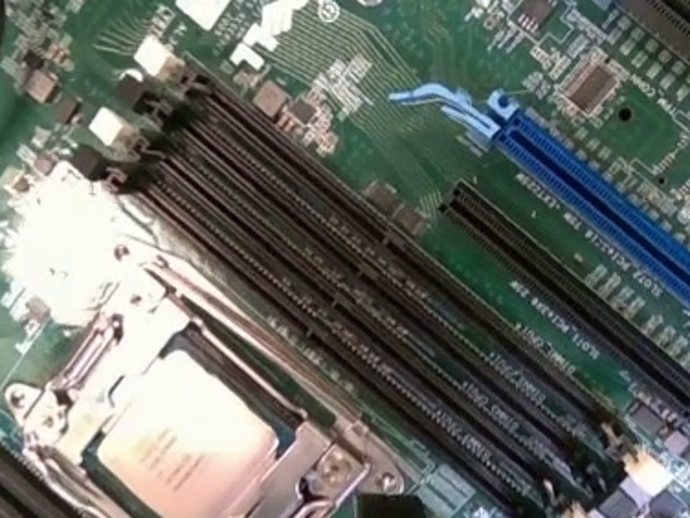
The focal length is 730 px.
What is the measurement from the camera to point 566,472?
17.5 centimetres

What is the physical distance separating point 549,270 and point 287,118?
0.243 feet

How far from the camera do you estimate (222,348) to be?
7.39 inches

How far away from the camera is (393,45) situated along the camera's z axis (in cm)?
17.8

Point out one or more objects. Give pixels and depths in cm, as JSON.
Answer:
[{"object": "cpu", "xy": [180, 443], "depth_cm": 19.1}]

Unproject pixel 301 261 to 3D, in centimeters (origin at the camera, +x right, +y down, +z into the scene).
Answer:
(-1.1, 0.1, 18.3)

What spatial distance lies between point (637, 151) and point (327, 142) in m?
0.074

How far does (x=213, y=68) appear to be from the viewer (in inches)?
7.36

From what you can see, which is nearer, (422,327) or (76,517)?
(422,327)

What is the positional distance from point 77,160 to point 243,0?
0.186 feet

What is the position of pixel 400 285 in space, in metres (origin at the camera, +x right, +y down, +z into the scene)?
(0.014, 0.007, 0.182)

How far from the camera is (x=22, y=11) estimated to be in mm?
195

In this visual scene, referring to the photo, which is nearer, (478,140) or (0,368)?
(478,140)

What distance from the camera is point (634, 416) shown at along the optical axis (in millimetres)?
175

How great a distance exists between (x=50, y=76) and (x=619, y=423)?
170 mm

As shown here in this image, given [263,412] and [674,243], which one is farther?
[263,412]

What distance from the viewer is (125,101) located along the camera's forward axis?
171 mm

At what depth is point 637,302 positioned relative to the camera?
0.174 m
